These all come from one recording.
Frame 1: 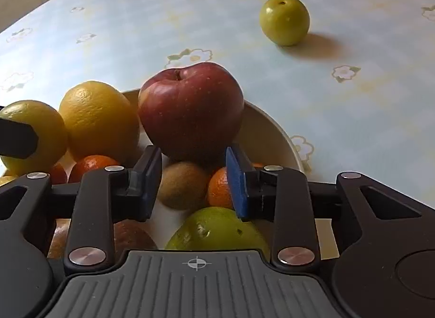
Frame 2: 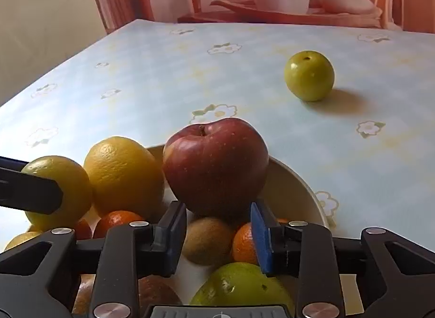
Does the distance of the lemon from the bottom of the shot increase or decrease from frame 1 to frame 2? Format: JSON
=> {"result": "decrease"}
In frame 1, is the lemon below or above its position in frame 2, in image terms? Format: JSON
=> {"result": "above"}
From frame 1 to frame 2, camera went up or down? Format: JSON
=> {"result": "up"}
